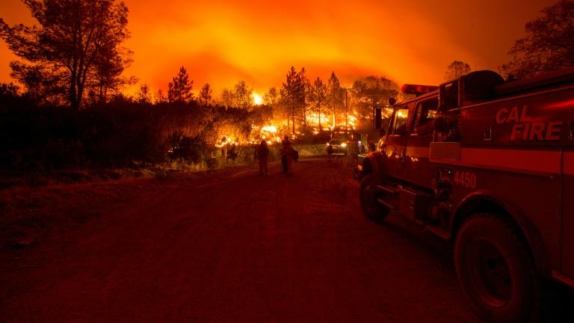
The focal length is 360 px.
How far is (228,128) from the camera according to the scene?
28906mm

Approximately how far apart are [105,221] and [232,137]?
22.3 metres

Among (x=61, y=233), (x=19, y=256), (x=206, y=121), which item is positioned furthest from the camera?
(x=206, y=121)

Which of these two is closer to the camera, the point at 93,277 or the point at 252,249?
the point at 93,277

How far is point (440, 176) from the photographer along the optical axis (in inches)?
197

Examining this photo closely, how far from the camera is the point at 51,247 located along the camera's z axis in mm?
6152

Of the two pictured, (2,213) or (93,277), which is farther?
(2,213)

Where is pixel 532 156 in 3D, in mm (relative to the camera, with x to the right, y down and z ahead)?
(2189, -43, 3186)

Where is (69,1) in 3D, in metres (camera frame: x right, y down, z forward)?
(-13.57, -9.99, 22.25)

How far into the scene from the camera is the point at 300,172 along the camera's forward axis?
65.1 feet

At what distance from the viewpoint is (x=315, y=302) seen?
393 cm

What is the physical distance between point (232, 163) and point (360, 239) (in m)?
18.0

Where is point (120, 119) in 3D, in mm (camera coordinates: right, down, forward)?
(-8568, -2176, 18406)

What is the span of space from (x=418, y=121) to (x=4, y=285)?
6.61 m

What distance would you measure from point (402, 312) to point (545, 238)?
1519 millimetres

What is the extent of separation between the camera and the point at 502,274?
11.7 ft

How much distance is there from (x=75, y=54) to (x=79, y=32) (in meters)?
1.43

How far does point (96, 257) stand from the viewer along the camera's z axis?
5.55m

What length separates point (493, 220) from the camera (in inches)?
139

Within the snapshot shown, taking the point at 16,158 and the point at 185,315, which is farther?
the point at 16,158

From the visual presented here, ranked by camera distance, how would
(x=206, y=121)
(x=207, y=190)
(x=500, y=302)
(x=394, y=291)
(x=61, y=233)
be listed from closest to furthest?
(x=500, y=302)
(x=394, y=291)
(x=61, y=233)
(x=207, y=190)
(x=206, y=121)

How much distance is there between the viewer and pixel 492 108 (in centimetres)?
378

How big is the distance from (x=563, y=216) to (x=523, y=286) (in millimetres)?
755
